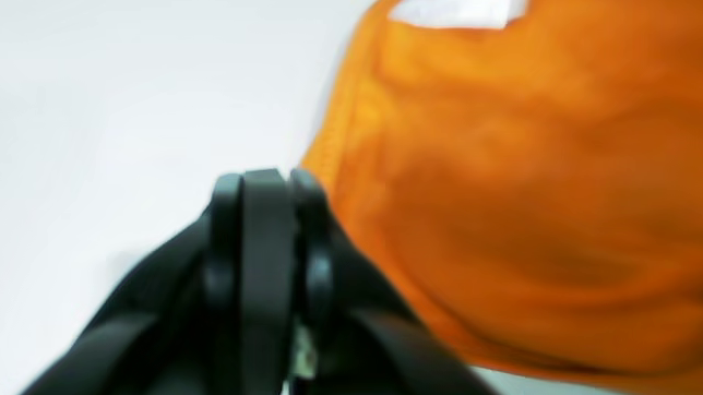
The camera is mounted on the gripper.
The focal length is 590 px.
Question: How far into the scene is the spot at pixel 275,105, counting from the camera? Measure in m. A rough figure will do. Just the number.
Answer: 0.20

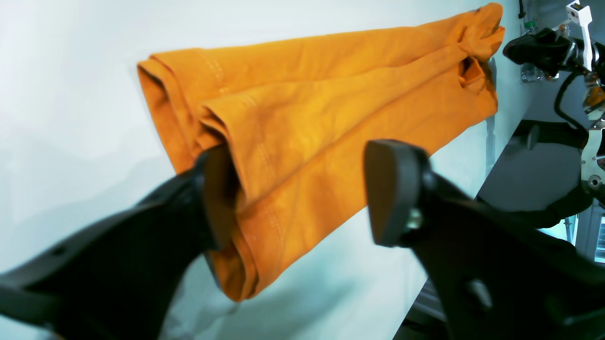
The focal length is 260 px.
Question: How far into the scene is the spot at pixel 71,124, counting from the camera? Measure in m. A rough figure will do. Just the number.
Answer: 0.13

